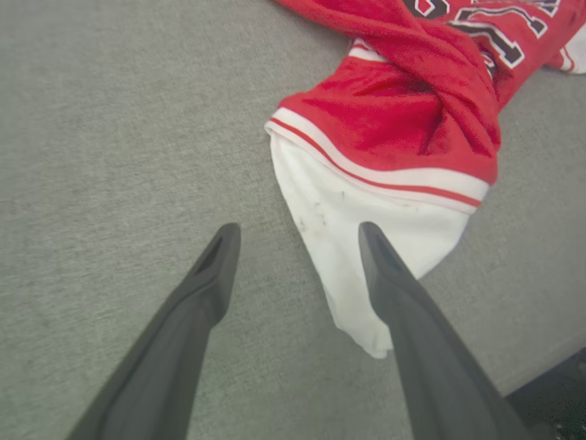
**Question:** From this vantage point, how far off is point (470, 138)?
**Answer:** 155 millimeters.

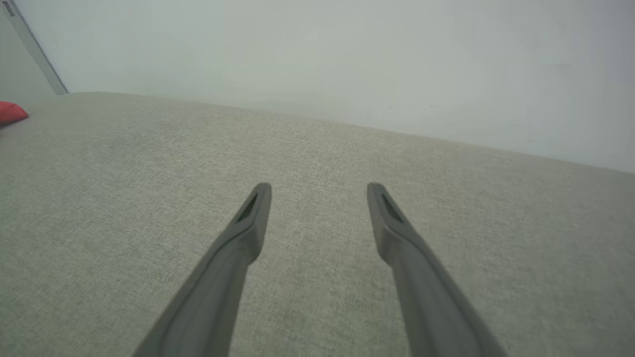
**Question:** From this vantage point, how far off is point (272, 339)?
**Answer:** 128 millimeters.

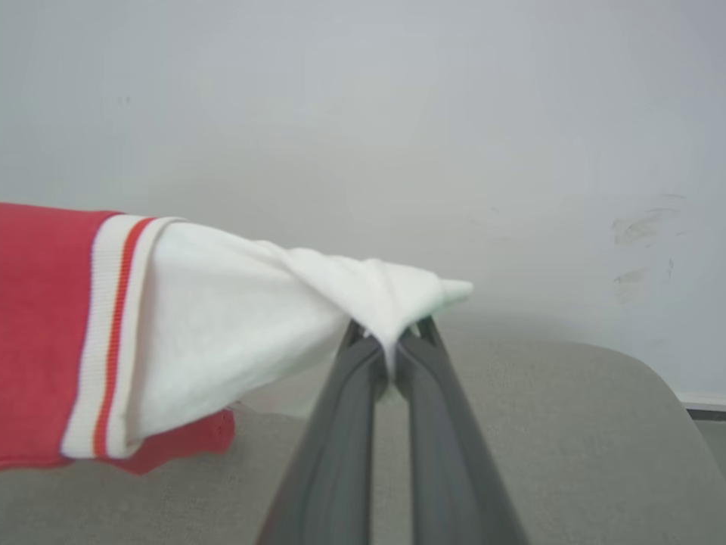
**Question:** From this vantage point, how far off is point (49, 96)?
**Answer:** 525 millimeters.

